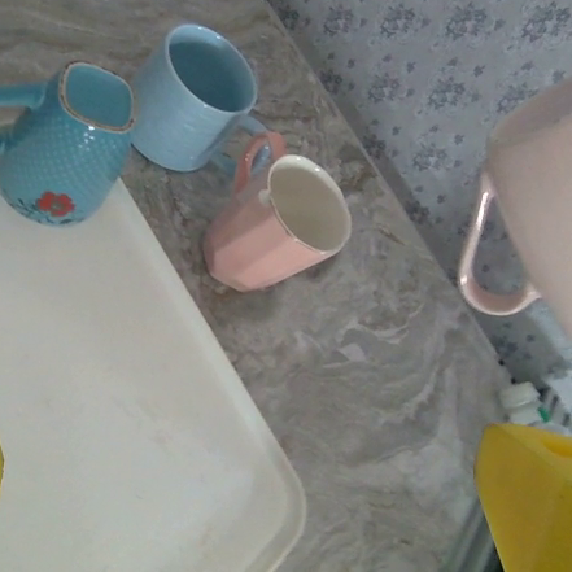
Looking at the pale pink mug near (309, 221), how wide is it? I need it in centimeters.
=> Best guess: 8.3 centimeters.
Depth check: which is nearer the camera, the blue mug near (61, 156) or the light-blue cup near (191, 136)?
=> The blue mug is nearer the lens.
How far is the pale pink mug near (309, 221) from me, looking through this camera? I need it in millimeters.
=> Close to 421 millimeters.
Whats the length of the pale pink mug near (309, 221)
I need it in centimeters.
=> Maybe 12.4 centimeters.
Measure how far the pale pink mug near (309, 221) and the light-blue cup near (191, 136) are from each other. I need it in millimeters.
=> It comes to 122 millimeters.
